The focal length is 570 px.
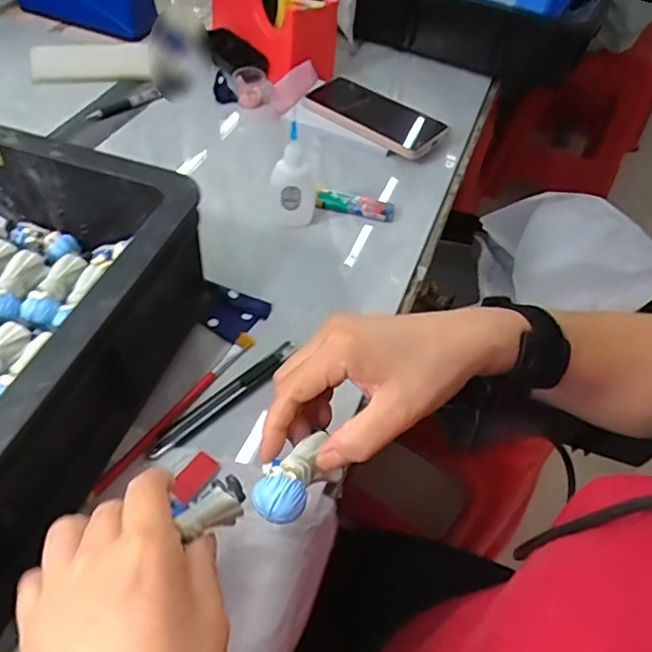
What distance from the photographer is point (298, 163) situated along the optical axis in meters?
0.458

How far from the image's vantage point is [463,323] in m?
0.320

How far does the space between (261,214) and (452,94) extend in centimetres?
25.0

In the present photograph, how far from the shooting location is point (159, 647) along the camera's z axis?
20.3cm

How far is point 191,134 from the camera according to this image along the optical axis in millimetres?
580

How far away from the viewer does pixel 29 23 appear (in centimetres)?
72.3

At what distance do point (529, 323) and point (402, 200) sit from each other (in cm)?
21.5

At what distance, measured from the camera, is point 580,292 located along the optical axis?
64.0 cm

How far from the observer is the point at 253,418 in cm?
38.7

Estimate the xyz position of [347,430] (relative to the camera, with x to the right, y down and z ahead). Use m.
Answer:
(0.011, 0.054, 0.299)

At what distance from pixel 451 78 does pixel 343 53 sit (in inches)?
6.01

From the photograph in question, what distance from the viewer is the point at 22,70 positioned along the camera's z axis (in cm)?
66.3

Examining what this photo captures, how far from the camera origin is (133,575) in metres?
0.212

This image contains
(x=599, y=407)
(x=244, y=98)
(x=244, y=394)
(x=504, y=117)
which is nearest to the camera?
(x=599, y=407)

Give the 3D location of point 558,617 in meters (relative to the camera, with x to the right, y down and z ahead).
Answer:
(0.084, 0.105, 0.214)

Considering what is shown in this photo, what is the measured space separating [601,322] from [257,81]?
16.97 inches

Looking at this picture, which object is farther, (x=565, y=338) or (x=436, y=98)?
(x=436, y=98)

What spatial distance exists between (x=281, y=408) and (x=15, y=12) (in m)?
0.745

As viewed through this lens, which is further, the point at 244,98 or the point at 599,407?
the point at 244,98

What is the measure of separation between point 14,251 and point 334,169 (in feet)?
1.028

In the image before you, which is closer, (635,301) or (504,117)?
(635,301)

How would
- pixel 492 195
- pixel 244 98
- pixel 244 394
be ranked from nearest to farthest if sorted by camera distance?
pixel 244 394 < pixel 244 98 < pixel 492 195

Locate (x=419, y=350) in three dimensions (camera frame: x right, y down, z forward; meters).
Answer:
(0.050, 0.013, 0.305)
